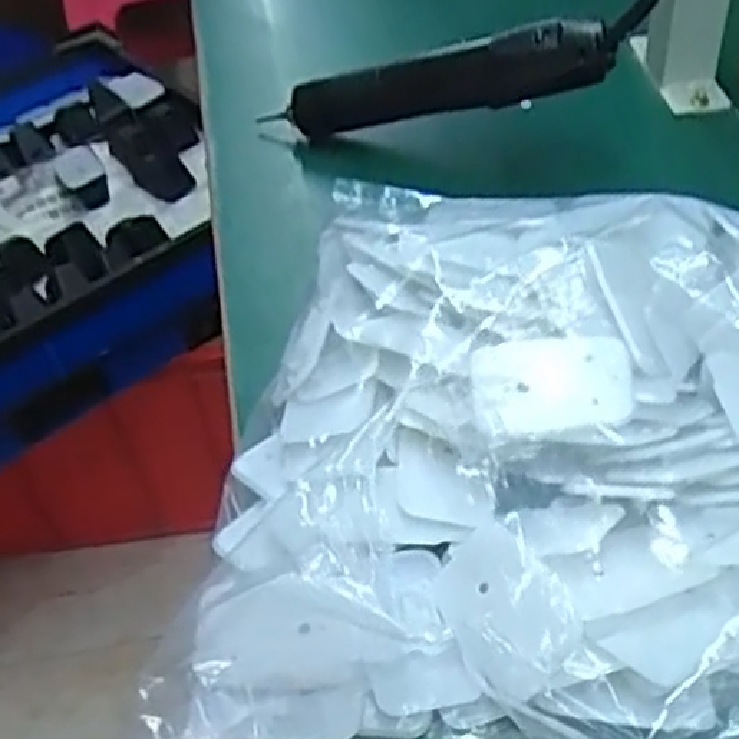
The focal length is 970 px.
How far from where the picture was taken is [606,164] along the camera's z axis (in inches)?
24.62

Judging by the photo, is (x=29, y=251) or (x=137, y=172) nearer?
(x=29, y=251)

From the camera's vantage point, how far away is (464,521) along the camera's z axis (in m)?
0.399

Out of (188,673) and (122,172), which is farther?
(122,172)

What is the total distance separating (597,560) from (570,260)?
14.5 cm

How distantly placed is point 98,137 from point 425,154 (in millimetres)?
610

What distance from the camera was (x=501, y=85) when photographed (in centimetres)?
60.1

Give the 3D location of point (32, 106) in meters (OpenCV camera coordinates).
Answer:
(-0.405, -0.314, 1.231)

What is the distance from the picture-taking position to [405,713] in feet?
1.173

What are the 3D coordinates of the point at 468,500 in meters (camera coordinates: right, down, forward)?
(0.042, 0.055, 0.402)

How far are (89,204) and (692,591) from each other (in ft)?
2.938

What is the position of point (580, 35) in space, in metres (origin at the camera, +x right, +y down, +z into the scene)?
(0.119, -0.187, 0.557)

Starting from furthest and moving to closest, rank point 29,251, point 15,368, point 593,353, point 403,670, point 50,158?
point 50,158
point 29,251
point 15,368
point 593,353
point 403,670

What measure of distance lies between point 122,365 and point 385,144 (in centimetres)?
46.5

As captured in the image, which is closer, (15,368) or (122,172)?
(15,368)

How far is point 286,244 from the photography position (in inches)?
23.09

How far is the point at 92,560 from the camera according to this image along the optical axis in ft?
4.229

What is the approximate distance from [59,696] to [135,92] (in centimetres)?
73.3

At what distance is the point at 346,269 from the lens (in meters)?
0.483

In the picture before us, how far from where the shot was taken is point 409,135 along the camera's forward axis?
2.074 feet

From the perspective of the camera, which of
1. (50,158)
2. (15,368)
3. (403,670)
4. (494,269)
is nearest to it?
(403,670)

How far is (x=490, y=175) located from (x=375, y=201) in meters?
0.106

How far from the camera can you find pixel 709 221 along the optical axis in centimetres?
49.6
